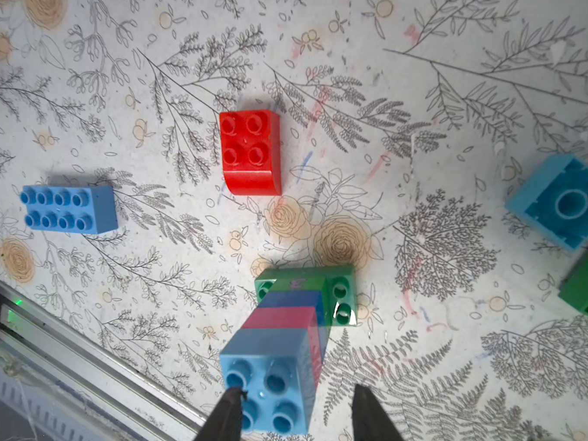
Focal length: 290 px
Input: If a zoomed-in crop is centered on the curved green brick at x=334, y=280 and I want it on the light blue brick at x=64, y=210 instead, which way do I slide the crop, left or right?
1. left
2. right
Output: 1
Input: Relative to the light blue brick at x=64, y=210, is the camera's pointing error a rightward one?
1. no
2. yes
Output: 2
